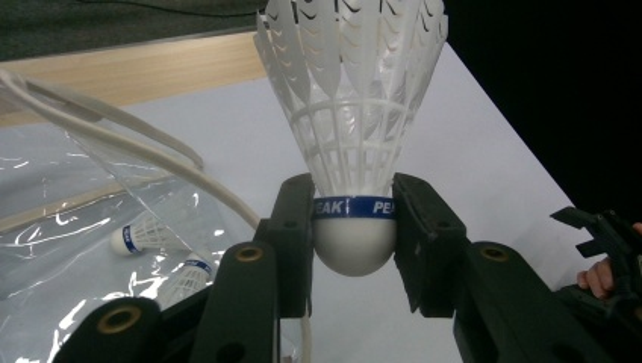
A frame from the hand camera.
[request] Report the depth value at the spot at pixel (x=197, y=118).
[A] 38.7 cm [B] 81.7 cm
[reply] [A] 38.7 cm
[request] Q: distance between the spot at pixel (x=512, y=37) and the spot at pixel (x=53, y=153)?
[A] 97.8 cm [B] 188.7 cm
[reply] [A] 97.8 cm
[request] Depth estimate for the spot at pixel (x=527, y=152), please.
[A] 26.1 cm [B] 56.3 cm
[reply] [B] 56.3 cm
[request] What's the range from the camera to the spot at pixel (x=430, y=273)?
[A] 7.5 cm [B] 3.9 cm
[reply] [A] 7.5 cm
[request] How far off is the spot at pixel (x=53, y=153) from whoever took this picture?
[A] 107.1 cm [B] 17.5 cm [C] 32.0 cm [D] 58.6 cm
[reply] [C] 32.0 cm
